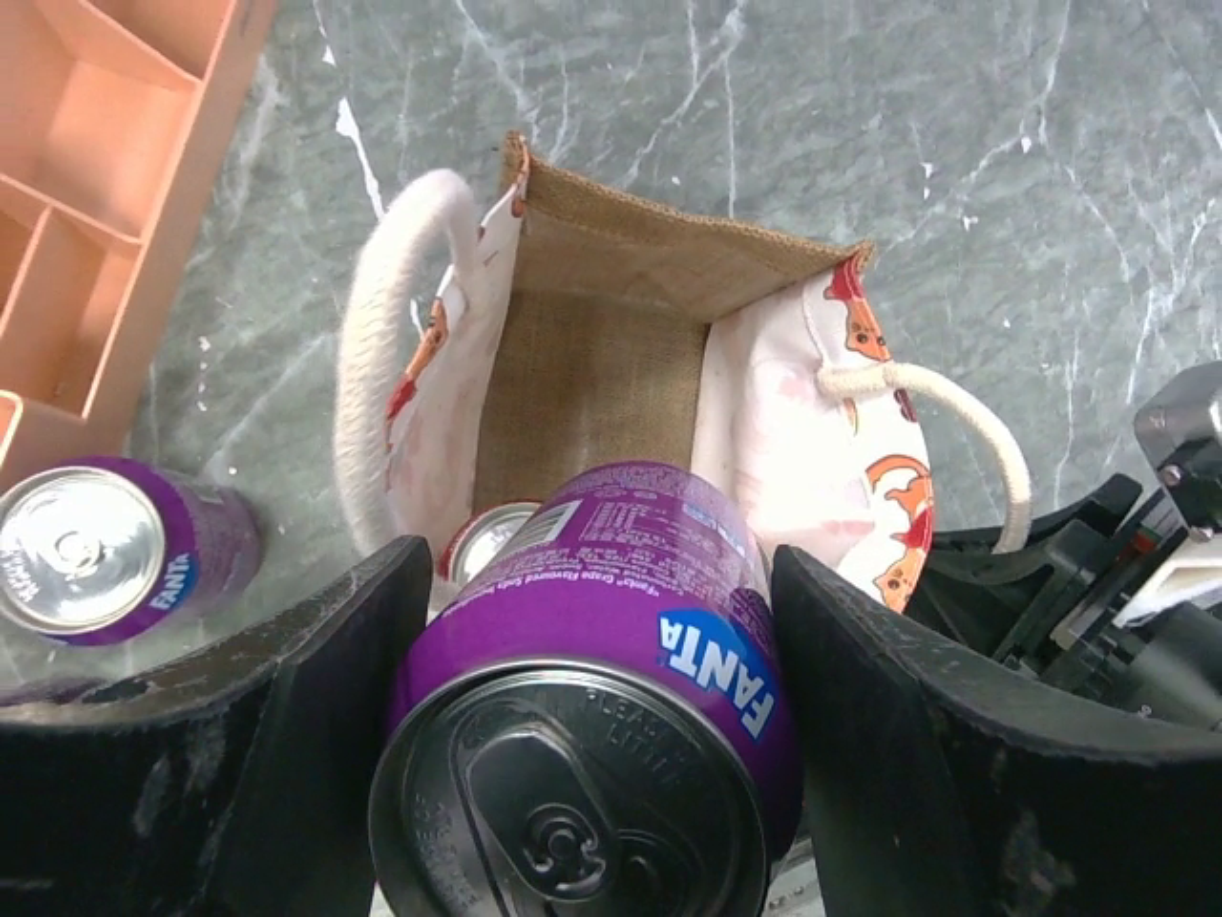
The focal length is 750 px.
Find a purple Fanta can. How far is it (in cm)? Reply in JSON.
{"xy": [592, 755], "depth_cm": 9.0}
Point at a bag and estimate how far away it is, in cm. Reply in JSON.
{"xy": [608, 325], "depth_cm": 40.0}
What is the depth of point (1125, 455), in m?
0.467
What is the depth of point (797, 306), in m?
0.298
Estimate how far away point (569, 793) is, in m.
0.090
